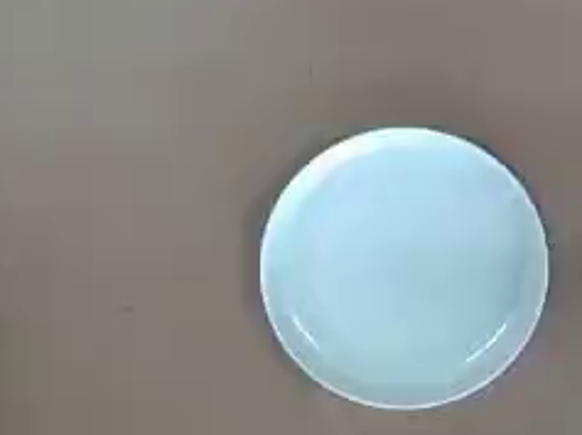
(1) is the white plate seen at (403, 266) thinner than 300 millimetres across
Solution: Yep.
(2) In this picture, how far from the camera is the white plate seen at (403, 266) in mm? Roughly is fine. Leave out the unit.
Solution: 622
